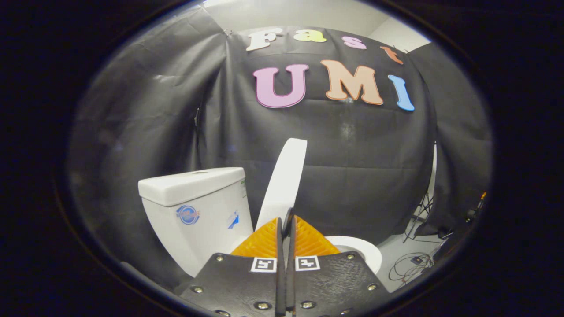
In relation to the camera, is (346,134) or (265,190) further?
(265,190)

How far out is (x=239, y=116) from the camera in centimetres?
72.1

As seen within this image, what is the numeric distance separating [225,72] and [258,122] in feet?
1.576

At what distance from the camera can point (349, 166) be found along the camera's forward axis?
65.2 centimetres

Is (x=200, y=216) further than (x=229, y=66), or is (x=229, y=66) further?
(x=229, y=66)

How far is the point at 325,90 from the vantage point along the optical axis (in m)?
0.644

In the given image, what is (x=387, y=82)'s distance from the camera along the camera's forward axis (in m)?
0.588

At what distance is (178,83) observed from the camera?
1.350ft

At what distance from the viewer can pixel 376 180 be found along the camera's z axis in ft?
2.068

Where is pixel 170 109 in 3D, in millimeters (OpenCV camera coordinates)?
(-472, -256, 408)

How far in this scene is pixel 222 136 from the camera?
691 millimetres

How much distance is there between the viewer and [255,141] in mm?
717

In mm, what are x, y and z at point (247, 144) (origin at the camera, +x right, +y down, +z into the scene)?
(-199, -119, 723)

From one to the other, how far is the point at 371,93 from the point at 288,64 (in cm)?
51.4

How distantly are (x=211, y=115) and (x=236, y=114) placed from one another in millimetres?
146

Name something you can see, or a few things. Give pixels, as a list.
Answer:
- white lid (284, 180)
- white seat ring (361, 249)

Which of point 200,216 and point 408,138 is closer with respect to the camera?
point 200,216

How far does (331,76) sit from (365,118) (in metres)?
0.322
